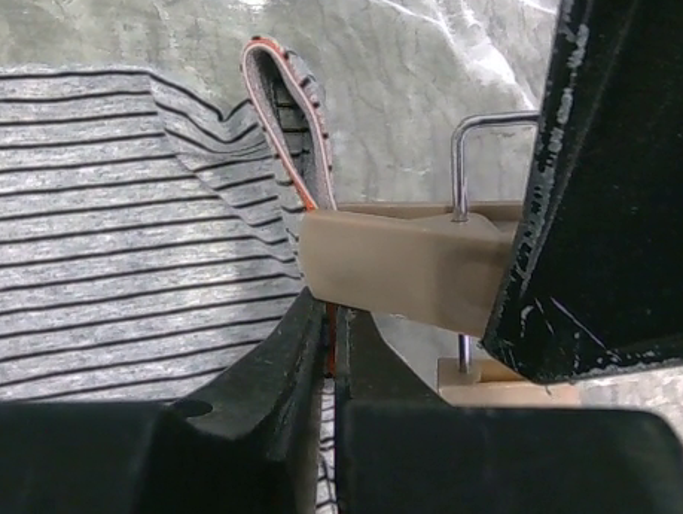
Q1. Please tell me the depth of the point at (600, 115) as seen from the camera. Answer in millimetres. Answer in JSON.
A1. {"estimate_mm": 72}

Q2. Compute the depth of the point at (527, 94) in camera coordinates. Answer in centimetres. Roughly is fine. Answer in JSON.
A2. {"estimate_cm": 20}

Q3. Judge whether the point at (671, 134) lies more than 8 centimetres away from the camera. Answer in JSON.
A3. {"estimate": false}

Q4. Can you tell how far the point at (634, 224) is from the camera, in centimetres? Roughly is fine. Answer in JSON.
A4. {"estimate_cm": 7}

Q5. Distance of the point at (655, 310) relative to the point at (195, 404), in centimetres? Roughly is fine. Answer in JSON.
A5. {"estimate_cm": 6}

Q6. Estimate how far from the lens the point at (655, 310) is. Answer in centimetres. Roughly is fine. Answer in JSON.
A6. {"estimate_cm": 8}

